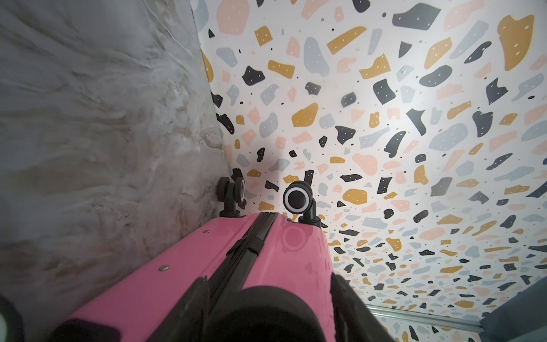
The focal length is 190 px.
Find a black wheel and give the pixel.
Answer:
[260, 314]

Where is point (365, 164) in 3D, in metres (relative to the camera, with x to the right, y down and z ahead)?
(0.220, -0.028, 0.441)

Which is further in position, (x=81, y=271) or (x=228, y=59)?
(x=228, y=59)

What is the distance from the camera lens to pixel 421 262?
0.603 meters

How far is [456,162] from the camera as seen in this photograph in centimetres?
40.0

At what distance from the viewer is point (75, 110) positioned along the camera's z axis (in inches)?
6.00

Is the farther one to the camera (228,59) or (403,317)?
(403,317)

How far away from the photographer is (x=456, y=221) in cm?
48.9

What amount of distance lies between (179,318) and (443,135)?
495mm

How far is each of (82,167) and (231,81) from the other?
0.963 feet

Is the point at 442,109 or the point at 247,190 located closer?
the point at 442,109

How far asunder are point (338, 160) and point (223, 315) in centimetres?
42.6

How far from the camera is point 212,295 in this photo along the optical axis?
0.138 metres

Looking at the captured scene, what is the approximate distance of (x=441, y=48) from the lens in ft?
0.978

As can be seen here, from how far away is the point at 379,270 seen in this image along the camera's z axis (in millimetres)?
662

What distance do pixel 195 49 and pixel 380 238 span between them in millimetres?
637

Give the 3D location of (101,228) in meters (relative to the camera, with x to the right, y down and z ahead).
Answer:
(-0.158, 0.044, 0.178)

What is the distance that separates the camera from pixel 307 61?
34.3 centimetres
